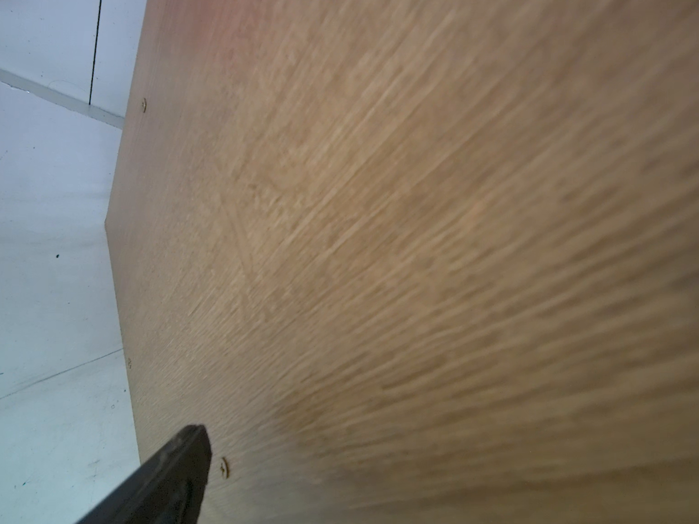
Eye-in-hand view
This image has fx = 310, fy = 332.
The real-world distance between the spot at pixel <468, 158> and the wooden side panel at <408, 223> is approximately 15 mm.
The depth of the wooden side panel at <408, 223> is 59 mm.
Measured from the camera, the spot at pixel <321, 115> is 73 mm away.
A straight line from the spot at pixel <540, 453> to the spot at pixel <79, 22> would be 519 mm long.
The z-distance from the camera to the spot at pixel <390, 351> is 69 mm.
